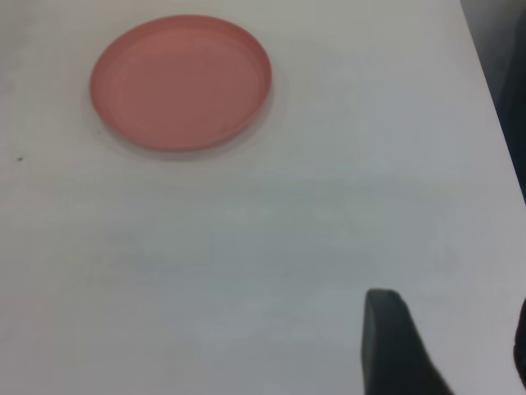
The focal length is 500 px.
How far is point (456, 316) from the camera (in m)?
0.435
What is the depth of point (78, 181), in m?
0.519
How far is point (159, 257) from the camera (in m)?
0.471
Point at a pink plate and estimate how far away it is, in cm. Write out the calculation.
Position in the image: (182, 82)
Endpoints: (90, 83), (271, 83)
Apparent span = 271 - 90 = 181 px
Physical span ≈ 20.7 cm
Distance = focal length * physical span / apparent span = 500 * 20.7 / 181 = 57.2 cm
